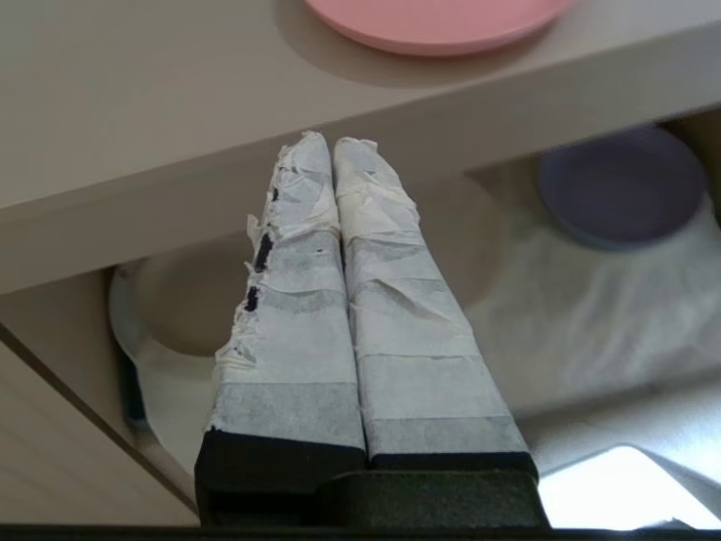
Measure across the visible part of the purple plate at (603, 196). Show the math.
Physical span ≈ 20.1 cm
Endpoints: (547, 212), (704, 170)
Span in pixels = √((704 − 547)² + (212 − 170)²) = 163 px
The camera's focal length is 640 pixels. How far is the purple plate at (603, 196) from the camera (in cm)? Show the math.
Distance from the camera = focal length × physical span ÷ span in pixels = 640 × 20.1 ÷ 163 = 78.9 cm
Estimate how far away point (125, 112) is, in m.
0.411
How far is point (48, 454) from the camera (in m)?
0.665
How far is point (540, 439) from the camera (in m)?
1.074
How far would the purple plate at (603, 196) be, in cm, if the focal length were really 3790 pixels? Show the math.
Distance from the camera = focal length × physical span ÷ span in pixels = 3790 × 20.1 ÷ 163 = 467.4 cm
